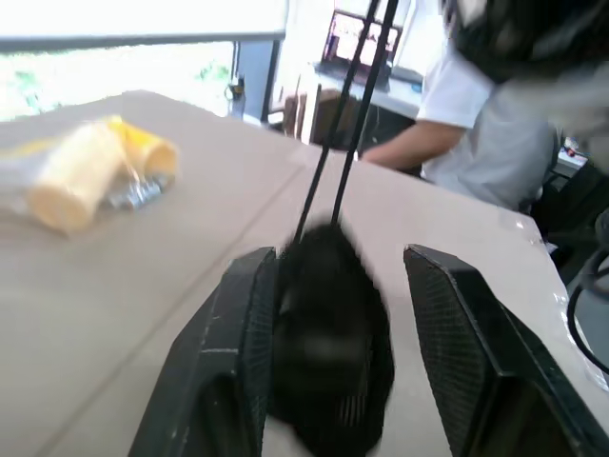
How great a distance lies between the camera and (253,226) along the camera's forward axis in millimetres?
427

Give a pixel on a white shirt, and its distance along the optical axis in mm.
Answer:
(475,143), 880 mm

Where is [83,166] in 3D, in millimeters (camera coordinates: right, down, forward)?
(-209, -61, 354)

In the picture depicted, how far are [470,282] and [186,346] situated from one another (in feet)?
0.181

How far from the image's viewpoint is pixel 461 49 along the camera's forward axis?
0.118m

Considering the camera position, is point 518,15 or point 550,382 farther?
point 518,15

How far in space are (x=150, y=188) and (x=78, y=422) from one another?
0.860 ft

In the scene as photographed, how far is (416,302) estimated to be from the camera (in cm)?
9.7

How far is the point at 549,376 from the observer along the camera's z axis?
0.197 ft

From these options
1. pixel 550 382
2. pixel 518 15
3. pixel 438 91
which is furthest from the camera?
pixel 438 91

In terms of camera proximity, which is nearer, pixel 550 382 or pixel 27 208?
pixel 550 382

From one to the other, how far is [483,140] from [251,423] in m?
0.945

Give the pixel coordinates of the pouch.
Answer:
[329,332]

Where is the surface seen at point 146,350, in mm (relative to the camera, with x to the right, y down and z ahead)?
(-114, 87, 270)

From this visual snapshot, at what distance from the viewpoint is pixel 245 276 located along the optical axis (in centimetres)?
7.8

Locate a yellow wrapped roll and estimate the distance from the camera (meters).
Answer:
[147,149], 0.417 meters

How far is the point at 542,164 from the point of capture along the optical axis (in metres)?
0.881

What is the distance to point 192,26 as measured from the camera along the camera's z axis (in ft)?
3.196

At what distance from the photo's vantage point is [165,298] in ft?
1.031
